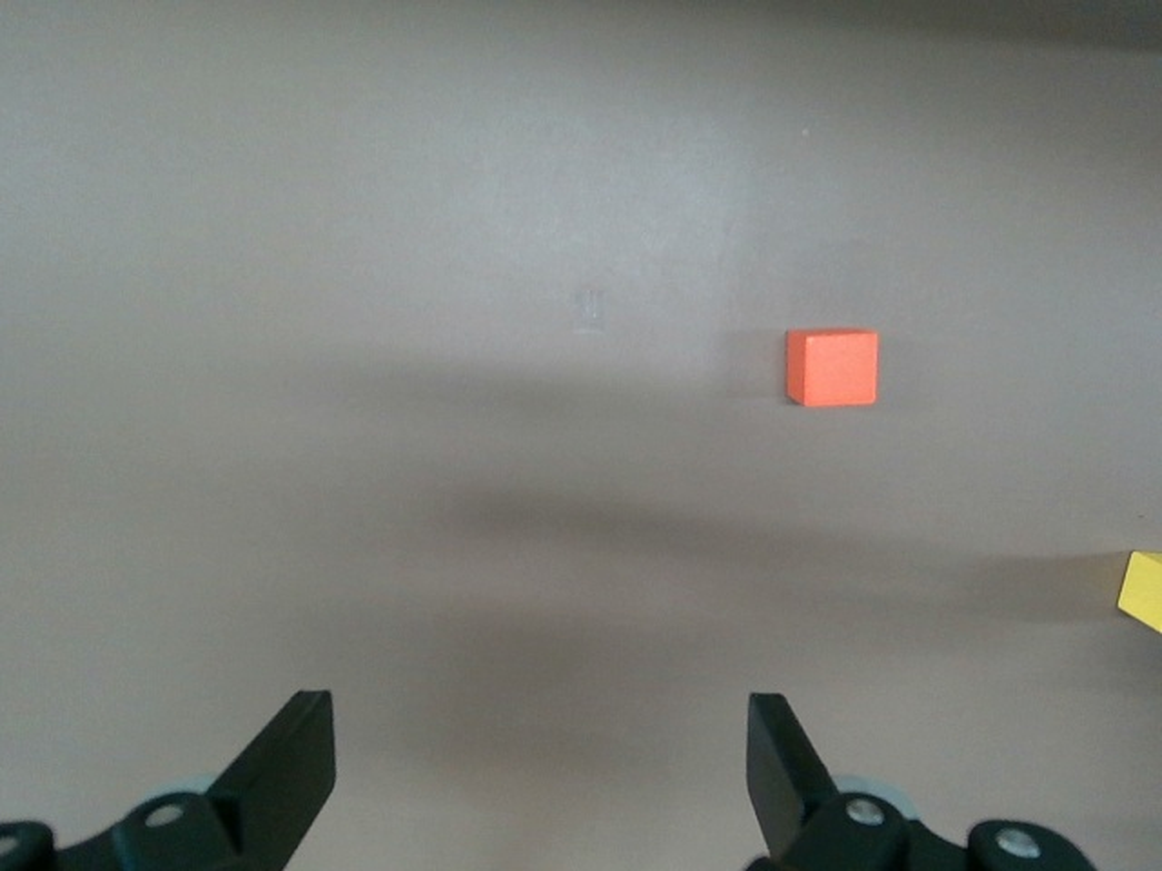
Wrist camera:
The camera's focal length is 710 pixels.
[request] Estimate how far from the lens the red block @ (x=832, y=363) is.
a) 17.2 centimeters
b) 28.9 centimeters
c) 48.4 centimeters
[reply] c
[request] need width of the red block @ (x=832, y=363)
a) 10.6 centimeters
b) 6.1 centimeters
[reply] b
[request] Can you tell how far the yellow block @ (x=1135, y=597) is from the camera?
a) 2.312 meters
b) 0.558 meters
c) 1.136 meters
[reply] b
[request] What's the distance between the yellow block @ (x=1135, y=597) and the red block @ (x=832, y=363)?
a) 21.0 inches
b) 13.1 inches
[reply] b
